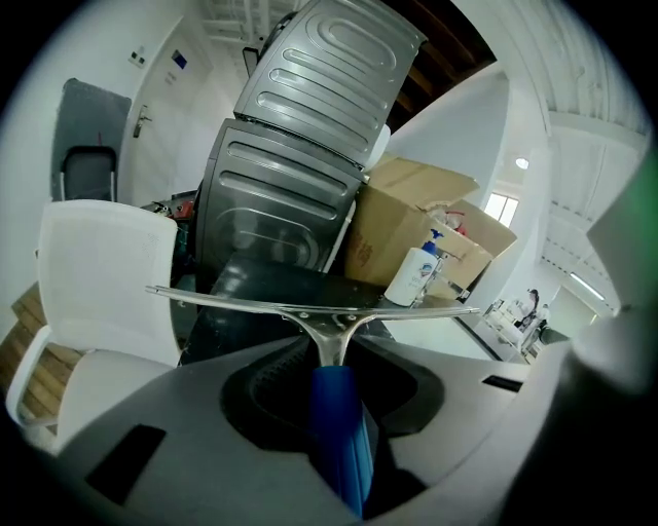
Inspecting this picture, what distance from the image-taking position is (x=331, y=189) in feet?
1.74

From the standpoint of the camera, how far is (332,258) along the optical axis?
68.1 cm

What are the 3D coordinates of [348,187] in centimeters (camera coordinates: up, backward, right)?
(27.7, -54.3, 7.4)

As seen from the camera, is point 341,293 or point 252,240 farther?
point 252,240

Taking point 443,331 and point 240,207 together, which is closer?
point 443,331

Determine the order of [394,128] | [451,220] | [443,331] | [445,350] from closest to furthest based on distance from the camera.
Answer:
[445,350], [443,331], [451,220], [394,128]

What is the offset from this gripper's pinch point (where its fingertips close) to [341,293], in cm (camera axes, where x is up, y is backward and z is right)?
(-1.3, -21.4, 2.1)

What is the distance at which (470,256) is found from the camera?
0.47 meters

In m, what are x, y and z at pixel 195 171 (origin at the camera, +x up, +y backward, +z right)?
(1.728, -2.169, -2.506)

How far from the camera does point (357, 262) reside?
64.3 centimetres

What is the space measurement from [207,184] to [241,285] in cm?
43.3

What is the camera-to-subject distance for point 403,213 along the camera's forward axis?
1.434 feet

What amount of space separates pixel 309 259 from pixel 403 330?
18.06 inches

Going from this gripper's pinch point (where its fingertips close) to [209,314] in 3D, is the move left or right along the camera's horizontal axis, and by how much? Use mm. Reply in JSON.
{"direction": "left", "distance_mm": 149}

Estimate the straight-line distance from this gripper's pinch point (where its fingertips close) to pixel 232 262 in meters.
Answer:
0.24

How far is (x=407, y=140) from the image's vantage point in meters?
1.42

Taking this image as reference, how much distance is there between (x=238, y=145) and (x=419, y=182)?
61.8 centimetres

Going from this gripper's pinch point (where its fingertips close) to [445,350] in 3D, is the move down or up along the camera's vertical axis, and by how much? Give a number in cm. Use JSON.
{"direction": "down", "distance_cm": 14.5}

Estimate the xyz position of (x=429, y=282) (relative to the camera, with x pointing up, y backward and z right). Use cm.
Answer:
(-6.0, -41.2, 29.9)

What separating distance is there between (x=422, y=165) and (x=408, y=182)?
0.16 m

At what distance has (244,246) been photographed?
0.55 metres

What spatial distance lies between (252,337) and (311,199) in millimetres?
488

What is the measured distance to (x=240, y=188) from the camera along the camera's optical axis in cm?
44.6

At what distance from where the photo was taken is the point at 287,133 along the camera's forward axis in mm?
399

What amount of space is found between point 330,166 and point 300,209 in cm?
18.1

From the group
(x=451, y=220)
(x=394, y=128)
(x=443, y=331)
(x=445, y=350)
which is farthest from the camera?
(x=394, y=128)

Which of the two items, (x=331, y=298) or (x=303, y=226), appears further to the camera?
(x=303, y=226)
